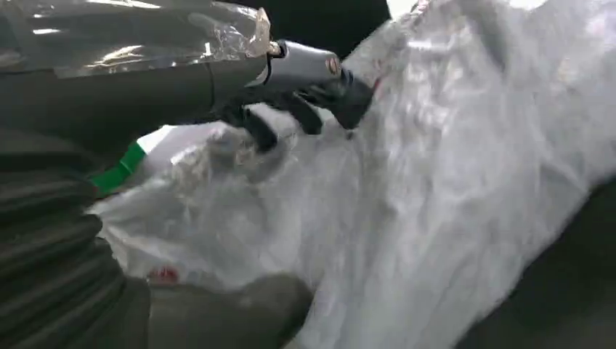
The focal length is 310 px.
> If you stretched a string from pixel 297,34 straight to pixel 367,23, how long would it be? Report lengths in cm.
about 5.8 centimetres
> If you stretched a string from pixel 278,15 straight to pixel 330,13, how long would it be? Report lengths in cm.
about 4.2 centimetres
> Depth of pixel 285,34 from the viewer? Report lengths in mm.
about 261 millimetres
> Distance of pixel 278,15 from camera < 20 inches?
yes
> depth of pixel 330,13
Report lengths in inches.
about 9.7 inches
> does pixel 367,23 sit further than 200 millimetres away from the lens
yes
